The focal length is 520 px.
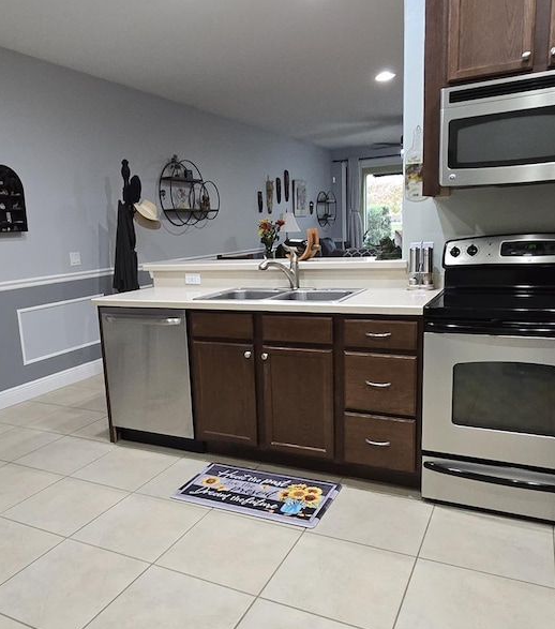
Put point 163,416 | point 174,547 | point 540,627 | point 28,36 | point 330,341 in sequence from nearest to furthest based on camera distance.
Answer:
1. point 540,627
2. point 174,547
3. point 330,341
4. point 163,416
5. point 28,36

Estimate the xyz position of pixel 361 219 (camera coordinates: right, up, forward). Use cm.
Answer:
(160, 181, 994)

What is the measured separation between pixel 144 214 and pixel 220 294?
1893mm

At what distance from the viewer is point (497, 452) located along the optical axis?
2.06 meters

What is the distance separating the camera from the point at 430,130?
92.1 inches

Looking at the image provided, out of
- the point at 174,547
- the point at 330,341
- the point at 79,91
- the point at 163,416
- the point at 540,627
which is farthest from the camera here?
the point at 79,91

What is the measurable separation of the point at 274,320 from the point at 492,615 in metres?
1.42

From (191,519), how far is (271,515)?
1.13ft

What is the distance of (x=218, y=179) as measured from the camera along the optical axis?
626 centimetres

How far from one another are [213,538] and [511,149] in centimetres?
198

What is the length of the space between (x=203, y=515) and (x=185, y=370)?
30.7 inches

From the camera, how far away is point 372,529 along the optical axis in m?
2.04

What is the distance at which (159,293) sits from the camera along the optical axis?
3.10 m

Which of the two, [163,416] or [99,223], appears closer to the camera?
[163,416]

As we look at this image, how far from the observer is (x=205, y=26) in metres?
3.51

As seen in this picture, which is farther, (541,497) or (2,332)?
(2,332)

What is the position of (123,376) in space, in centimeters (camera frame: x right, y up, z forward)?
(-86, -35, 288)

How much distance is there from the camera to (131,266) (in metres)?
4.33

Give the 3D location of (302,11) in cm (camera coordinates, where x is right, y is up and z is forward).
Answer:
(16, 193, 336)

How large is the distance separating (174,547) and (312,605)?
0.62m

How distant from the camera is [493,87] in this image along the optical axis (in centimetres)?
214

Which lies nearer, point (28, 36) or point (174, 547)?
point (174, 547)

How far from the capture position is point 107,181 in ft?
15.1
